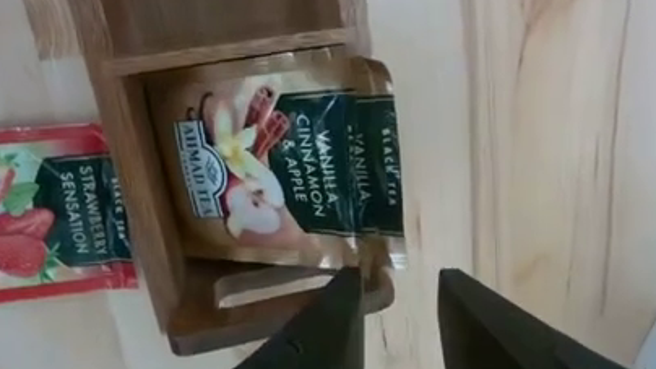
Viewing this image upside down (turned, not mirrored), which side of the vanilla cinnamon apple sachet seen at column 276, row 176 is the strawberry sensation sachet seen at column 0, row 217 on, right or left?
right

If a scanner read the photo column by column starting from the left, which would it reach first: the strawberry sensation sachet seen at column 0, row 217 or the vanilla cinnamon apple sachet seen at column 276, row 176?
the strawberry sensation sachet

